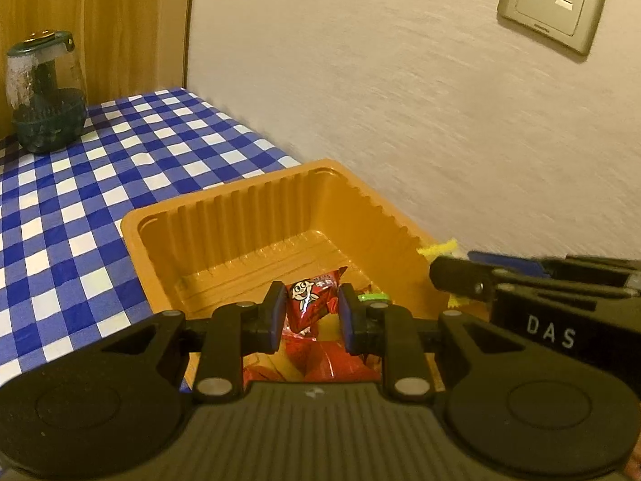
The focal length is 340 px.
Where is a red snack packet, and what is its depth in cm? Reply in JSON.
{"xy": [311, 298], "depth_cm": 15.0}
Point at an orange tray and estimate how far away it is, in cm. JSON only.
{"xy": [208, 249], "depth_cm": 28.1}
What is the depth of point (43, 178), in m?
0.336
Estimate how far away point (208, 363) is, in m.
0.068
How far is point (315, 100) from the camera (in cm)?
40.4
